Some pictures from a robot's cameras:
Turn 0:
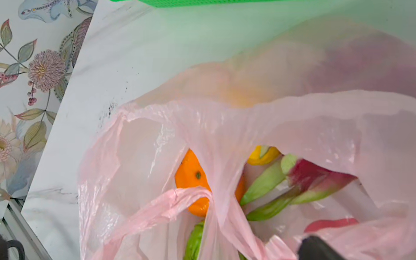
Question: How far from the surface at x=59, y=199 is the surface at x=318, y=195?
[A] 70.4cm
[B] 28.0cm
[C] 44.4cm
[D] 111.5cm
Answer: C

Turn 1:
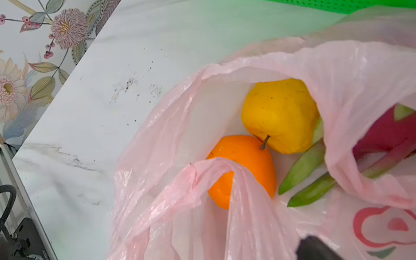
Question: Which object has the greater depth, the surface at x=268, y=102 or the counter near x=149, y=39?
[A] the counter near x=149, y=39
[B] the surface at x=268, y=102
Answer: A

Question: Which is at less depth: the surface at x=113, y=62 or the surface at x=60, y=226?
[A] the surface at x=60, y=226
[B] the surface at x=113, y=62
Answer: A

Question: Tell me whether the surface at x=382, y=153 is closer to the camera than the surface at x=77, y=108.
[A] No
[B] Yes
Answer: B

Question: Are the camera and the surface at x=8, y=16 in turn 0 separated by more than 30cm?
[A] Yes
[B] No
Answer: A

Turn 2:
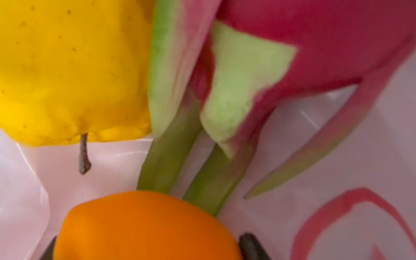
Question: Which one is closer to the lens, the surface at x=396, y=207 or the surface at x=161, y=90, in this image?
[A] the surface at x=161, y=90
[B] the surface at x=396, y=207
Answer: A

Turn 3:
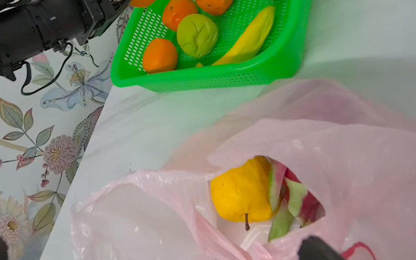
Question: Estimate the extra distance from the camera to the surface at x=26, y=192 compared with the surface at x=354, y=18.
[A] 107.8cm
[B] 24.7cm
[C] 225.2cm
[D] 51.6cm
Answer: B

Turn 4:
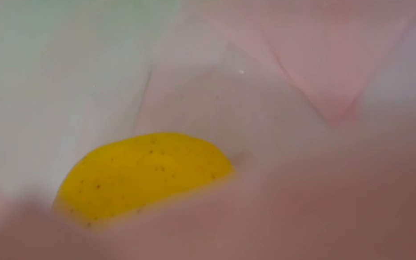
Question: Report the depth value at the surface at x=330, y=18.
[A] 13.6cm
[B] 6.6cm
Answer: A

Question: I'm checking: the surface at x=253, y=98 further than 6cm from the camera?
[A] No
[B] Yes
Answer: B

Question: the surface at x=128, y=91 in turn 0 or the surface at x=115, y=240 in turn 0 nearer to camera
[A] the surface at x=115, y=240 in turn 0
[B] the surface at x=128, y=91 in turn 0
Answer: A

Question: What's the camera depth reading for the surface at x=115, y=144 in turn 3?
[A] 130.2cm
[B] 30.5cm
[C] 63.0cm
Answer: C

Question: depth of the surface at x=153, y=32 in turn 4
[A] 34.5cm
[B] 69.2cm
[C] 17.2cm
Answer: C

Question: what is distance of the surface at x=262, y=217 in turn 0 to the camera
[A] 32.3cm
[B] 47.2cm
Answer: A

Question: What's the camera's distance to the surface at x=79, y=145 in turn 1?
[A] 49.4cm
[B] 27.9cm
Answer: A

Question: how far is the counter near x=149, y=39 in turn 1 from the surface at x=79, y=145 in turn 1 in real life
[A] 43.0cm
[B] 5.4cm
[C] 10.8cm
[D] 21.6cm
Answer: D

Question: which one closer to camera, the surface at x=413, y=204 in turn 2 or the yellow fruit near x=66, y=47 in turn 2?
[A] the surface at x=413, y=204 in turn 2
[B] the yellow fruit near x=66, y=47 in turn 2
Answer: B

